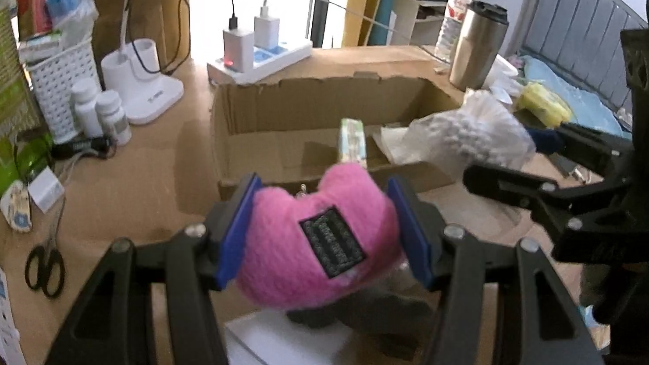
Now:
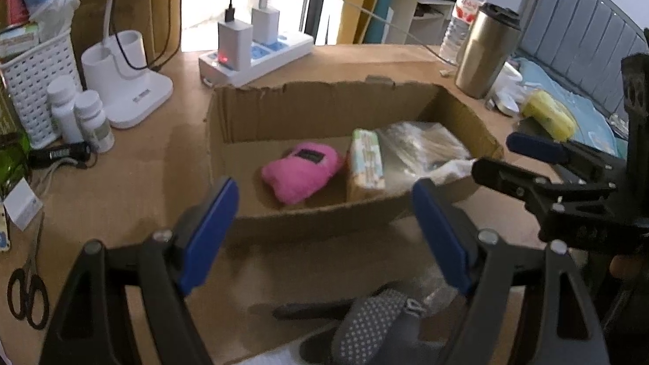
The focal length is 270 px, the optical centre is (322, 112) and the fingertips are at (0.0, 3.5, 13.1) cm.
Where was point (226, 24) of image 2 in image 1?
[230, 31]
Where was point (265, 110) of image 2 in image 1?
[263, 104]
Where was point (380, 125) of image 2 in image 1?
[367, 115]
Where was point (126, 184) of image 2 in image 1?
[142, 170]
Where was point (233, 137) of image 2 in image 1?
[237, 129]
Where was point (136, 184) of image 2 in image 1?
[151, 170]
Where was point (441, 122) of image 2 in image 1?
[428, 112]
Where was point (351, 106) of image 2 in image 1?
[340, 99]
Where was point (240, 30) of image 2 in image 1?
[243, 35]
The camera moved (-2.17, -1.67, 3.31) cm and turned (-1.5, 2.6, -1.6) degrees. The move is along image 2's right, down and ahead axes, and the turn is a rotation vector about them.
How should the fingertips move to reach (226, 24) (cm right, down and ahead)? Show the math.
Match in image 1: (230, 31)
Lens distortion: small
Corrected for the turn = (230, 31) rotated by (1.5, -2.6, 1.6) degrees = (218, 19)
Shift in x = 218 - 226 = -8 px, too small to triangulate
Depth by eye ≈ 30.5 cm
Right of the camera ≈ -11.8 cm
Down from the camera ≈ -10.8 cm
Offset = (right, down, depth) - fingertips = (-11.8, -10.8, 30.5) - (0.0, 3.5, 13.1) = (-11.8, -14.3, 17.4) cm
Between the fingers? no
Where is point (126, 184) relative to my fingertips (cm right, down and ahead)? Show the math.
Match in image 1: (142, 170)
Lens distortion: too large to triangulate
Depth by eye ≈ 19.7 cm
Right of the camera ≈ -18.3 cm
Down from the camera ≈ 6.7 cm
Offset = (right, down, depth) - fingertips = (-18.3, 6.7, 19.7) - (0.0, 3.5, 13.1) = (-18.3, 3.2, 6.6) cm
Between the fingers? no
